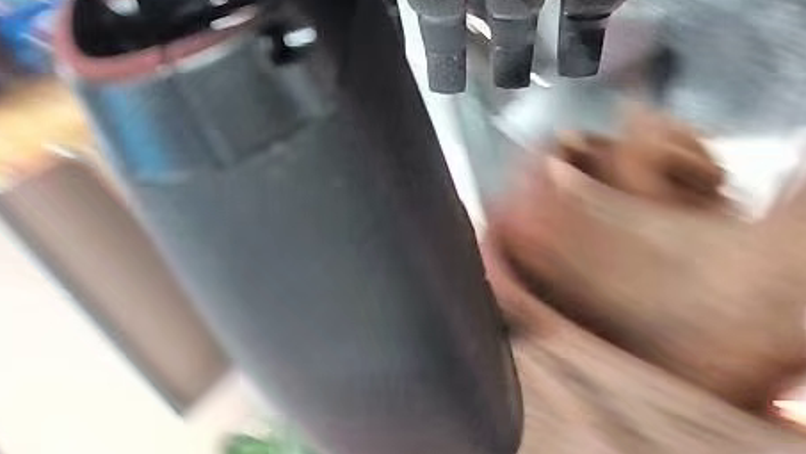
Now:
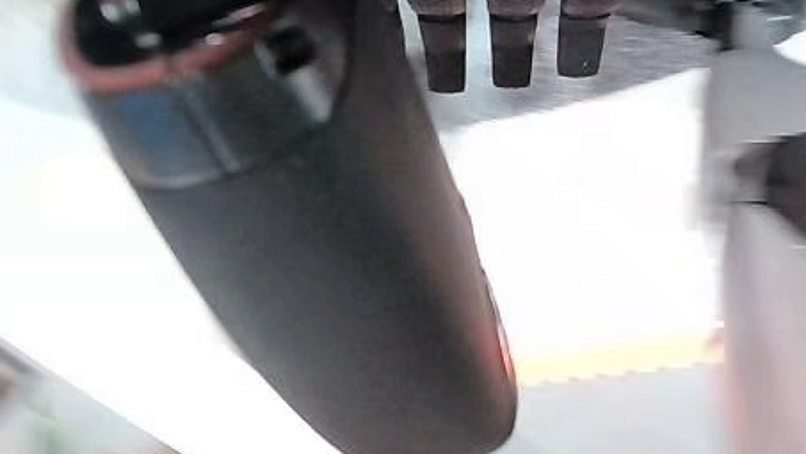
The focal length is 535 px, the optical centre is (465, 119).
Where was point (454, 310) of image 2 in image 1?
on the gripper
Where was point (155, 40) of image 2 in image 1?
on the gripper
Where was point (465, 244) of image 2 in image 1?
on the gripper
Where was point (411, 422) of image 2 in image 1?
on the gripper
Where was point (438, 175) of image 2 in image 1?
on the gripper
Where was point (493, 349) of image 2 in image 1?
on the gripper
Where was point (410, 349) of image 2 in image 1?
on the gripper
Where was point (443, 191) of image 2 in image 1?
on the gripper
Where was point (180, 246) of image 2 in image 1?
on the gripper
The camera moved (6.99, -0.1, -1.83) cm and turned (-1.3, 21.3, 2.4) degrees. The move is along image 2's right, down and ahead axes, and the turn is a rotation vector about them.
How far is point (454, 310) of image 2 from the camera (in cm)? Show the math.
Same point in image 1: it moves with the camera, so can't triangulate
Depth: about 8.0 cm
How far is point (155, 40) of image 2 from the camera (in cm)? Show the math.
Same point in image 1: it moves with the camera, so can't triangulate
Depth: about 5.2 cm
